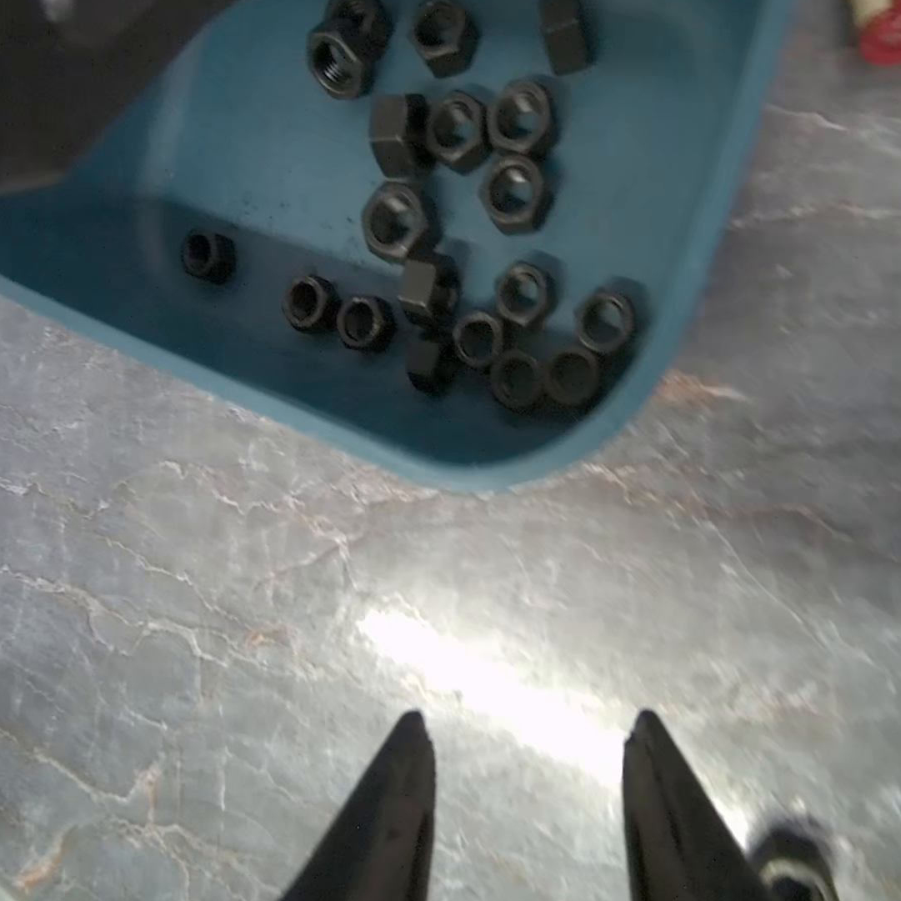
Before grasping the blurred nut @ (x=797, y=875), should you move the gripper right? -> yes
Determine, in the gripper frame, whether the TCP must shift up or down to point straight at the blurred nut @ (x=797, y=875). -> down
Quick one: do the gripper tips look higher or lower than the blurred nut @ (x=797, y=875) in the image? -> higher
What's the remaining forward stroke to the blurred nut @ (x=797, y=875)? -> 2.5cm
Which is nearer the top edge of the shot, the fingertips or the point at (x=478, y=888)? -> the fingertips
